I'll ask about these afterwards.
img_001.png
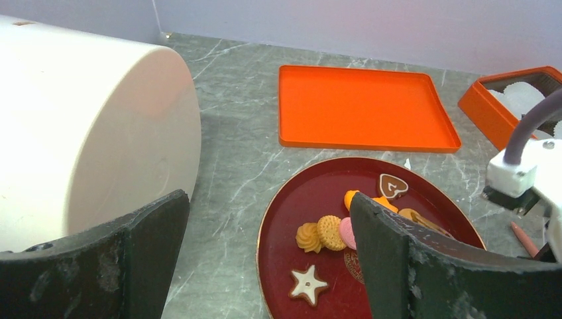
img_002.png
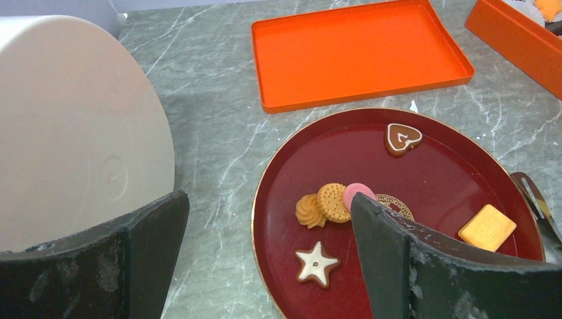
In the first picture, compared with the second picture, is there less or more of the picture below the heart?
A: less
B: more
A
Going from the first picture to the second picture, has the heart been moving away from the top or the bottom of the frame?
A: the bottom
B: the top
A
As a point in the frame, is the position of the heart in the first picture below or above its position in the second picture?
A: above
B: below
B
